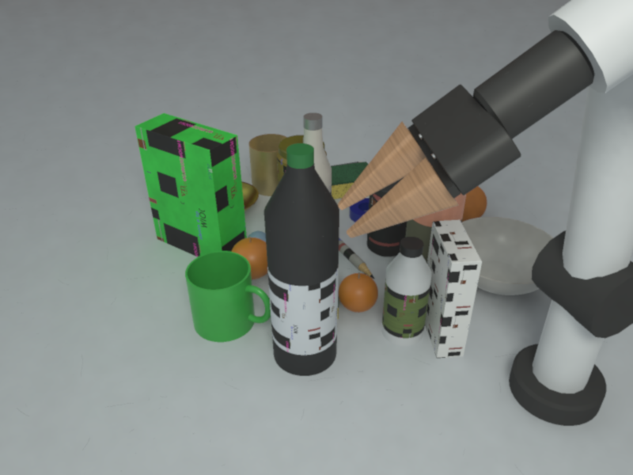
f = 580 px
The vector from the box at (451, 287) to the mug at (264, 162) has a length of twenty inches.
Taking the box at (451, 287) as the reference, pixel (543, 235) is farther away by nine inches.
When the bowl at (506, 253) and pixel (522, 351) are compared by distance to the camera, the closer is pixel (522, 351).
